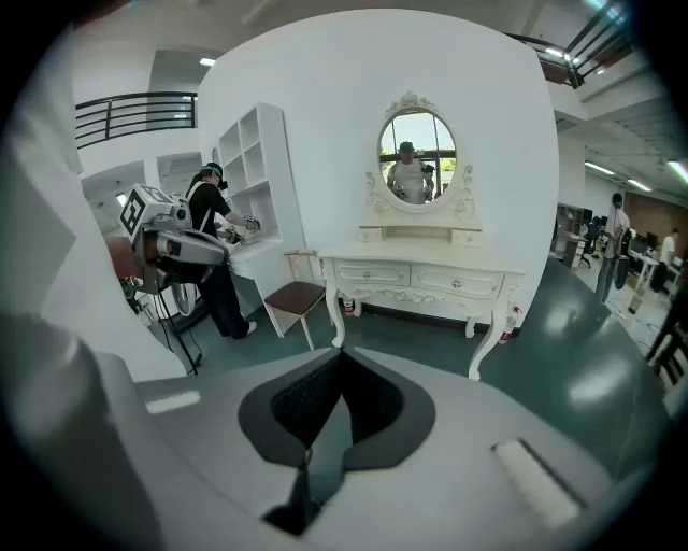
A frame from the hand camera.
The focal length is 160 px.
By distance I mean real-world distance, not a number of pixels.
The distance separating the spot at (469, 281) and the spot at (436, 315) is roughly 74 centimeters.
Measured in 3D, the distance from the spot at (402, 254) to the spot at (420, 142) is 72 centimeters.
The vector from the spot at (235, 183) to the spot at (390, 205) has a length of 162 centimeters.
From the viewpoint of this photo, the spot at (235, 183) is 143 centimeters away.
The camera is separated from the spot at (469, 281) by 58 centimeters.
